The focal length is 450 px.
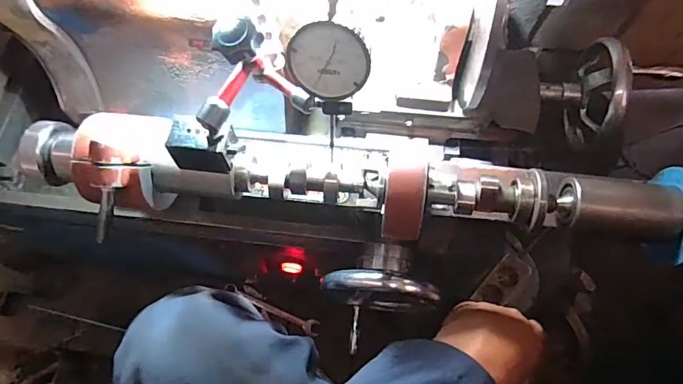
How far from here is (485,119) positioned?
1.661ft

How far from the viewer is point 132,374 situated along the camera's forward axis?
1.209 feet

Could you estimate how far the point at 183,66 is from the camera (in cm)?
52.8

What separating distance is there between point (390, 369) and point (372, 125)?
0.279 m

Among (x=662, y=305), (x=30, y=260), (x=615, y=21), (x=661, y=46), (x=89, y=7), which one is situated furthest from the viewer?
(x=661, y=46)

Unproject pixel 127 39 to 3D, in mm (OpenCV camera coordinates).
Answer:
(-235, -167, 496)

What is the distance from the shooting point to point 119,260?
3.334ft

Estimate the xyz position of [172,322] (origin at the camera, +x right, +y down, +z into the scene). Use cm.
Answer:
(-14.3, 11.1, 38.2)

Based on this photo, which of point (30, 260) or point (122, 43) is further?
point (30, 260)

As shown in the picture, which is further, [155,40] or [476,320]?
[155,40]

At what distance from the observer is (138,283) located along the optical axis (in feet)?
3.417

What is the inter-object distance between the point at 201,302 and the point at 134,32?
29.7 cm

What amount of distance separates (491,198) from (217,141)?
22.2cm

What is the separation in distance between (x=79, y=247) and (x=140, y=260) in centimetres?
12.5

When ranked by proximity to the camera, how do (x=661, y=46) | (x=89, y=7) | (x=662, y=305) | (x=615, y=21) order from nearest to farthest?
(x=89, y=7)
(x=662, y=305)
(x=615, y=21)
(x=661, y=46)

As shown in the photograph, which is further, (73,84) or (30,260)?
(30,260)

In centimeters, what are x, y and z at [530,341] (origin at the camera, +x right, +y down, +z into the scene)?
(16.9, 13.4, 40.6)

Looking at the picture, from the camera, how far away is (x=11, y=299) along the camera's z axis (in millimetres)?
970

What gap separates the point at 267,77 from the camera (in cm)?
35.0

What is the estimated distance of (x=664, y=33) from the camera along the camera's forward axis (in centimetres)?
109.7

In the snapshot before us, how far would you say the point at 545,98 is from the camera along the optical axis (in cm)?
52.9

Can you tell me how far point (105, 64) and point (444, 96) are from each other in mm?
400

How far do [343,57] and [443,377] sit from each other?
249mm
